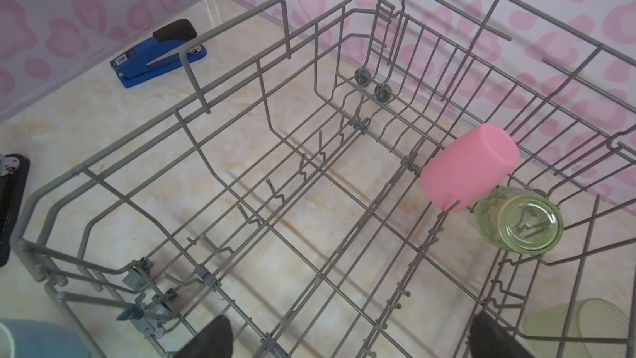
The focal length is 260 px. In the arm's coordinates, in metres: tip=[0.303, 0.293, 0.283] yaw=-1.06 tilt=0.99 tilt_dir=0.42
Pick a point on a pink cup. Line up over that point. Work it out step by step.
Pink cup: at (465, 171)
Spot straight below the gripper: (316, 336)
Offset right in the picture: about 0.166 m
Offset up in the picture: about 0.164 m
Picture right, in the arm's axes = (cos(yaw), sin(yaw)) = (cos(-1.06), sin(-1.06)) = (0.489, -0.872)
Picture up, in the arm's axes = (-sin(yaw), cos(yaw)) = (0.872, 0.489)
Move = offset right * picture right + offset up * picture up = 0.166 * (0.489, -0.872) + 0.164 * (0.872, 0.489) = (0.224, -0.065) m
Goal = tip + move = (0.303, 0.293) + (0.224, -0.065) = (0.527, 0.228) m
Distance to move = sqrt(0.224^2 + (-0.065)^2) = 0.233 m
Lined up to begin with (within 0.02 m)? 0.233 >= 0.02, so no
